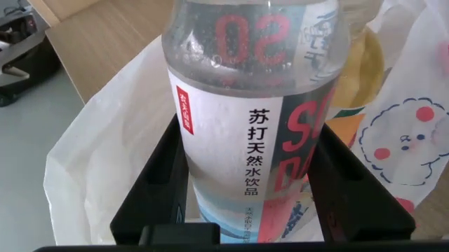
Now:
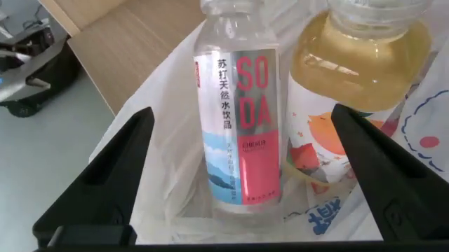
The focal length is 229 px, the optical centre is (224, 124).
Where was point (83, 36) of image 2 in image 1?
[62, 27]
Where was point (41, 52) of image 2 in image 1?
[21, 40]
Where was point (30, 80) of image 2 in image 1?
[7, 69]
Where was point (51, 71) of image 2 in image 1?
[31, 61]
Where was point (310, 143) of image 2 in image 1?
moved
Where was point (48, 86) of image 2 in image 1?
[27, 76]
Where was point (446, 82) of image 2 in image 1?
[399, 97]
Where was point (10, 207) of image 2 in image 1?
out of view
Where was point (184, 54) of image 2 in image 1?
[154, 55]
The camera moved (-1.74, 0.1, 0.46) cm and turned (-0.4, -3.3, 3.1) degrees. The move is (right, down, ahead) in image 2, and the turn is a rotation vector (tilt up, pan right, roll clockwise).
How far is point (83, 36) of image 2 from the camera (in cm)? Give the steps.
Match in image 1: (62, 27)
Lens distortion: small
With the camera's turn undone = (62, 27) rotated by (0.4, 3.3, -3.1) degrees = (76, 37)
Disparity in x = 76 - 83 = -7 px, too small to triangulate
Estimated depth: about 44.4 cm
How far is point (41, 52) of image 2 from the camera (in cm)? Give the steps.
Match in image 1: (21, 40)
Lens distortion: small
With the camera's turn undone = (21, 40) rotated by (0.4, 3.3, -3.1) degrees = (39, 52)
Disparity in x = 39 - 41 = -2 px, too small to triangulate
Estimated depth: about 129.5 cm
